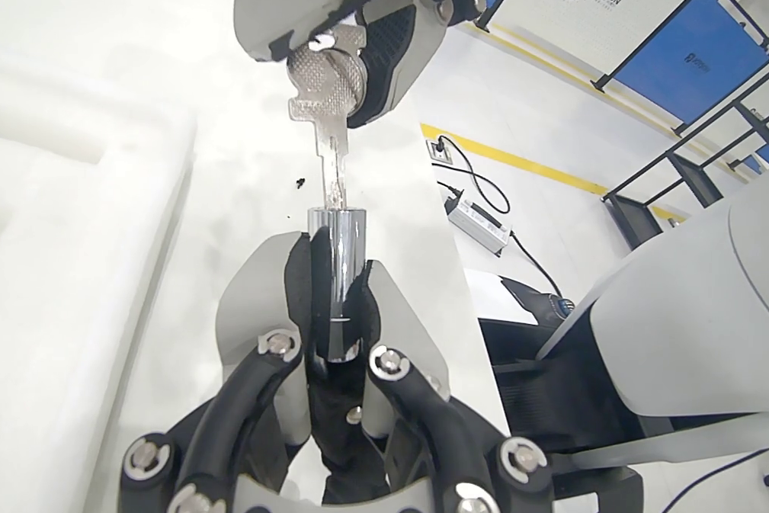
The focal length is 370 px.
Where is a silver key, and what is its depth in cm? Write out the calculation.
Location: (329, 78)
Endpoints: (326, 47), (331, 208)
Apparent size = √((331 − 326)² + (208 − 47)²) = 161 px
Actual size ≈ 4.7 cm
Distance from the camera = focal length × actual size / apparent size = 370 × 4.7 / 161 = 10.8 cm
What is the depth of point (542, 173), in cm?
200.5
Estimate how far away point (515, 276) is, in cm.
143.7
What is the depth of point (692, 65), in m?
3.004
